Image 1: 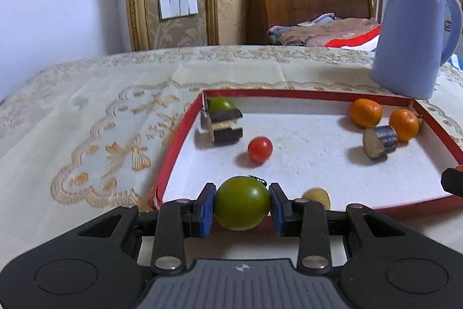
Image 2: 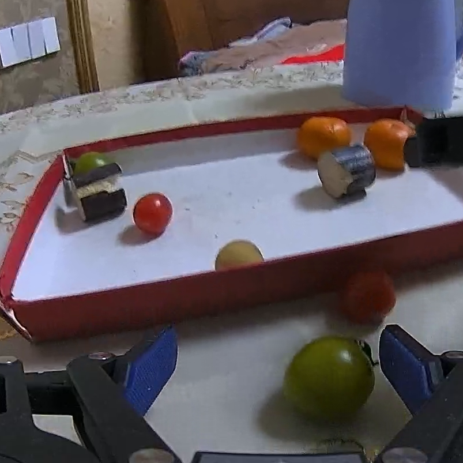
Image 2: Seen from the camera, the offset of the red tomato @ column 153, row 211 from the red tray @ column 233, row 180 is 4.4 centimetres to the left, 2.7 centimetres down and 6.9 centimetres back.
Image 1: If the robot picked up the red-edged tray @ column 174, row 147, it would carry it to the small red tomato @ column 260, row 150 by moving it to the right in the frame.
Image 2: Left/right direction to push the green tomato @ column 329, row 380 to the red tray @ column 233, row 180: left.
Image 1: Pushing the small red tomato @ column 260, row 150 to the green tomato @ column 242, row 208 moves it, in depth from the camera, closer
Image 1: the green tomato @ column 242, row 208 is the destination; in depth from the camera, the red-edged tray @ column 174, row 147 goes closer
